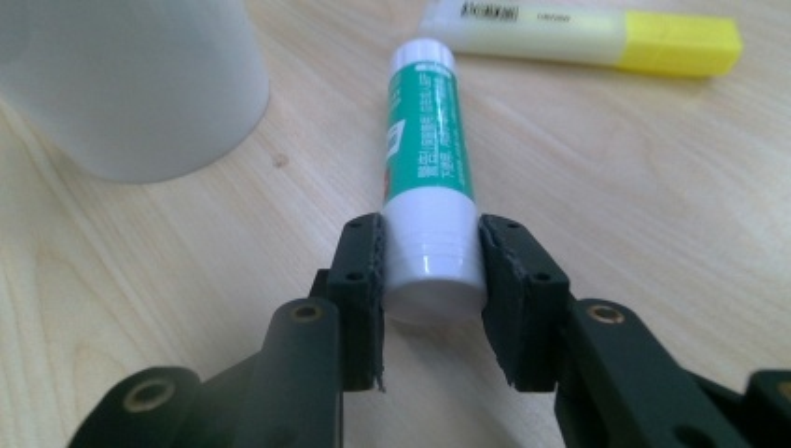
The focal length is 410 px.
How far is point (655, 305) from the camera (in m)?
0.115
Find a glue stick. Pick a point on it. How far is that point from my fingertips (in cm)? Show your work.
Where the fingertips would meet: at (426, 247), depth ≈ 11.2 cm
Glue stick: at (435, 284), depth ≈ 8.4 cm
Ahead = object depth - fingertip depth = 8.4 - 11.2 = -2.8 cm
Right of the fingertips ≈ 0.0 cm
Down from the fingertips ≈ 0.6 cm
Distance = √(ahead² + right² + down²) = √((-2.8)² + 0.0² + 0.6²) = 2.9 cm
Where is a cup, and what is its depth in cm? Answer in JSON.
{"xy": [133, 75], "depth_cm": 11.3}
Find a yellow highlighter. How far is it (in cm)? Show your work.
Location: (650, 42)
Edges: (420, 25), (742, 49)
Size in the image = √((742 - 420)² + (49 - 25)²) = 323 px
Actual size ≈ 12.0 cm
Depth = focal length × actual size / size in the image = 410 × 12.0 / 323 = 15.2 cm
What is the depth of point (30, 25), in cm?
9.4
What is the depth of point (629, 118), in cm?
15.3
